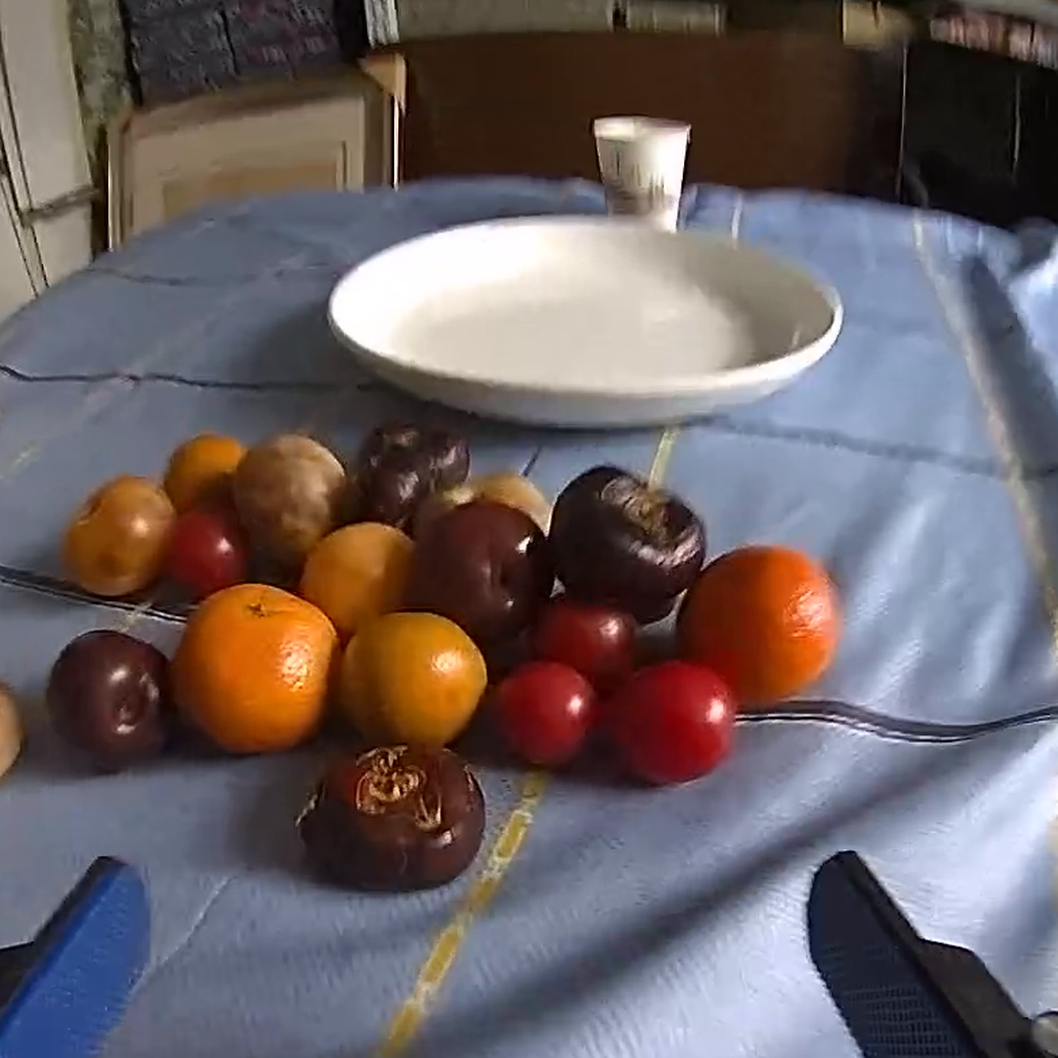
[request] Suppose the image were accidentally flipped horizontally. Would the dark maroon round fruit at pixel [396, 816] then show up to the left or right of the dark brown fruit at pixel [629, 546]?
[reply] right
[request] If the dark maroon round fruit at pixel [396, 816] and the dark brown fruit at pixel [629, 546] exchange spots in this image, where does the dark maroon round fruit at pixel [396, 816] sit relative to the dark brown fruit at pixel [629, 546], right or left?
[reply] right
